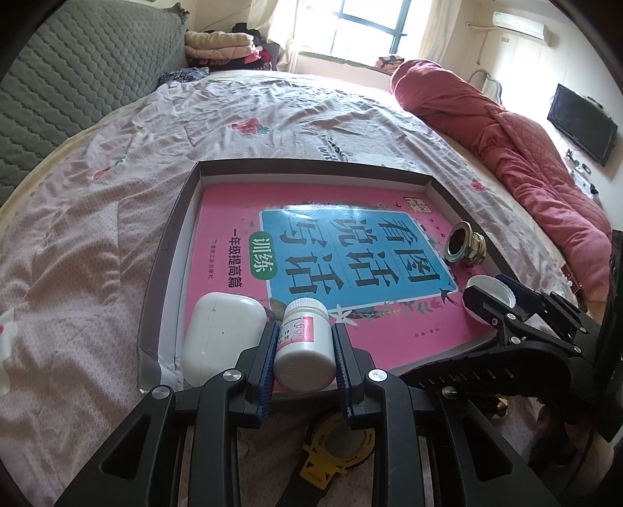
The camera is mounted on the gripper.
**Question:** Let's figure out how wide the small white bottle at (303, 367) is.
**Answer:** 2.4 cm

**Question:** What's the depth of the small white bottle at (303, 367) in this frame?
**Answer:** 9.1 cm

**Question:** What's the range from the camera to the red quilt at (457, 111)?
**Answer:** 66.8 cm

